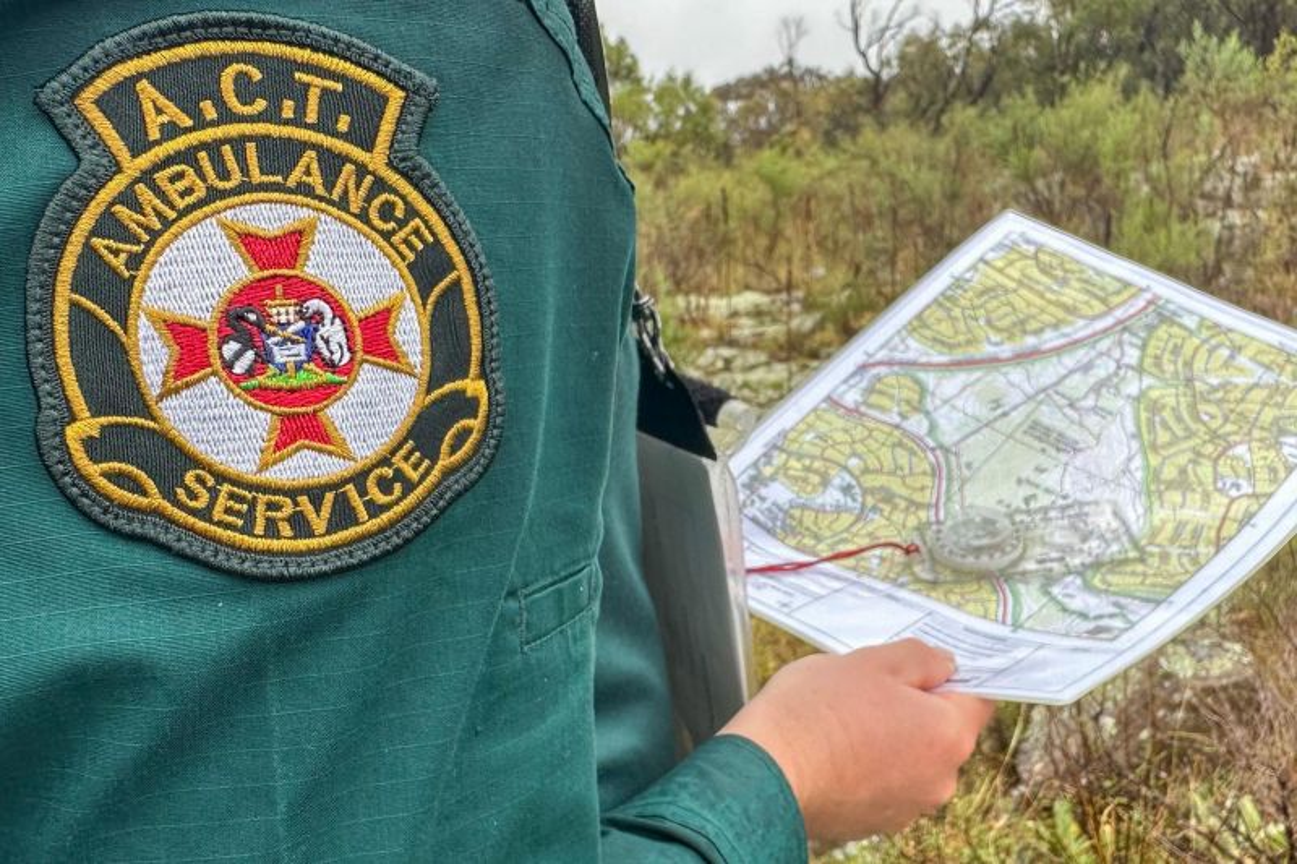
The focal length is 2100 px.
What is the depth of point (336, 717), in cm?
38.1
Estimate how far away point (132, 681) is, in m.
0.365
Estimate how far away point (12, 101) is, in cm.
35.6
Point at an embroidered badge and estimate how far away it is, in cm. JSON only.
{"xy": [256, 300], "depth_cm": 36.6}
